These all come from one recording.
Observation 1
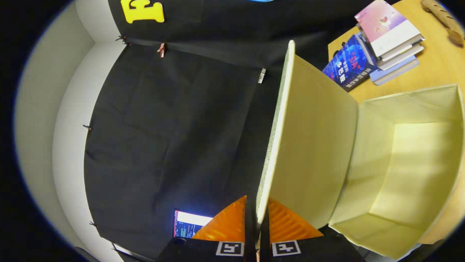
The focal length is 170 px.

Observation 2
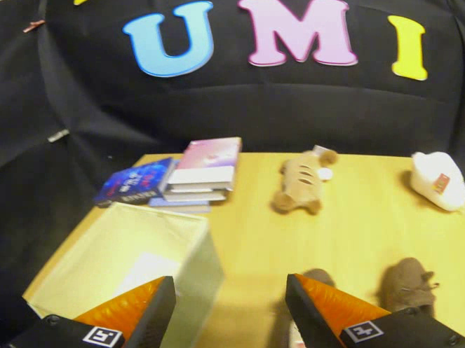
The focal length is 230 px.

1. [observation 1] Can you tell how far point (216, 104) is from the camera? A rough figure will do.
95 cm.
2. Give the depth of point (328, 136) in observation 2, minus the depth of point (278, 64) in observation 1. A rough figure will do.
-14 cm.
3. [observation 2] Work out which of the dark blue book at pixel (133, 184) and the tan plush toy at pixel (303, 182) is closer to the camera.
The tan plush toy.
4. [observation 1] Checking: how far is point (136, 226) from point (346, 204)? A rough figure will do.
114 cm.
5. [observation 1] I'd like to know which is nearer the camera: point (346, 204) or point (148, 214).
Point (346, 204).
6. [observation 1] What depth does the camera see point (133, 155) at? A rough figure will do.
84 cm.
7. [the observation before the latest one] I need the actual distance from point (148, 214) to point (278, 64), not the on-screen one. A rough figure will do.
132 cm.
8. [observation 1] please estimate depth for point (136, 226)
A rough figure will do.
76 cm.
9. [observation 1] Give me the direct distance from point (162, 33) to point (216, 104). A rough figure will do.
67 cm.
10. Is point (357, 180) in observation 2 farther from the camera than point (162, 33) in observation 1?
No.
